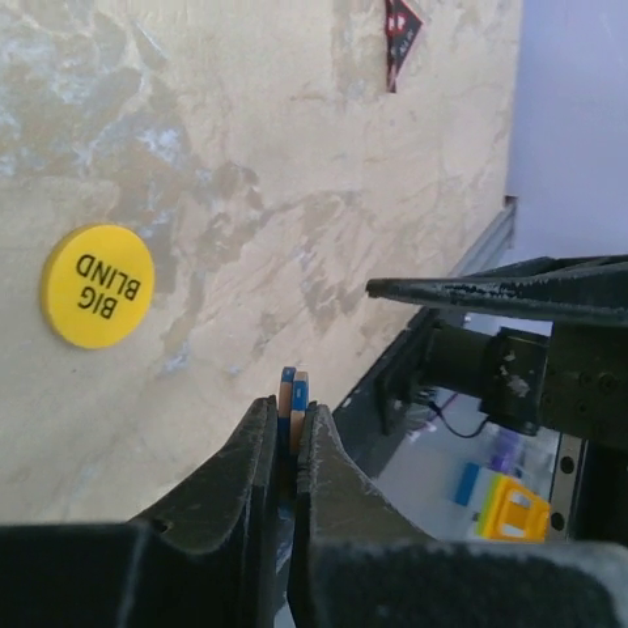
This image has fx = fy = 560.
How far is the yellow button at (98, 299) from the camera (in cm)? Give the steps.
True span ≈ 4.9 cm
Endpoints: (98, 225), (98, 347)
Apparent span = 347 − 225 = 122 px
Distance = focal length × true span ÷ apparent span = 560 × 4.9 ÷ 122 = 22.5 cm
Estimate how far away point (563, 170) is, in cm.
69.0
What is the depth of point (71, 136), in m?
0.200
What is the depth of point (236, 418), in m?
0.331
